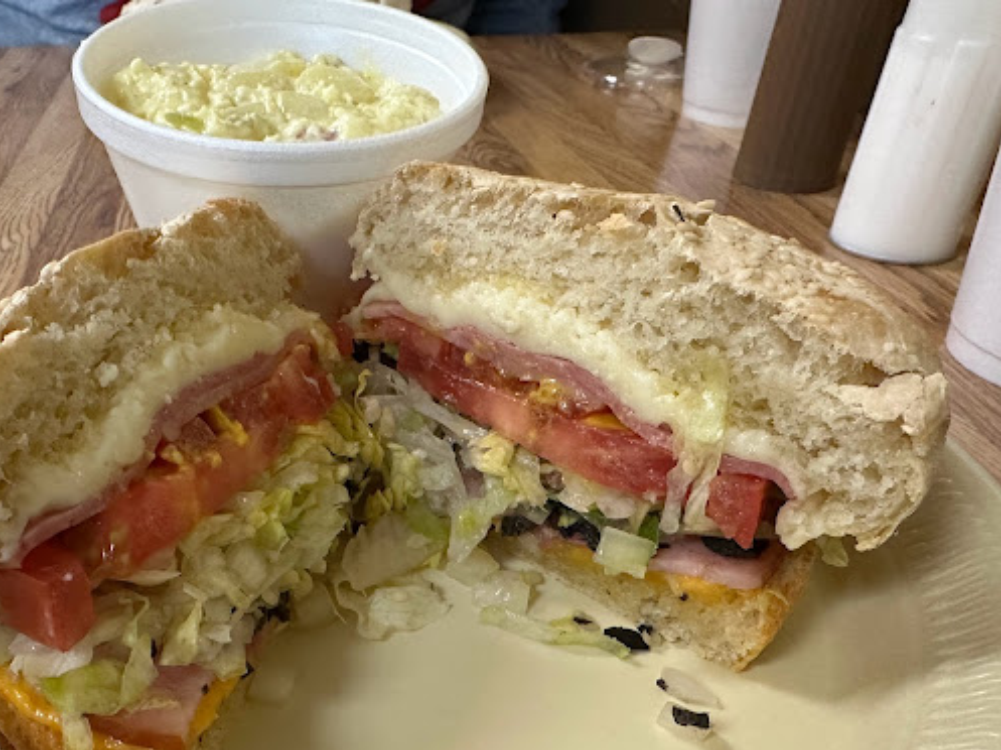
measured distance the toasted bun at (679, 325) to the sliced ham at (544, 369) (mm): 33
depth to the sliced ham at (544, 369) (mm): 292
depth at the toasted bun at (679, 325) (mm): 269
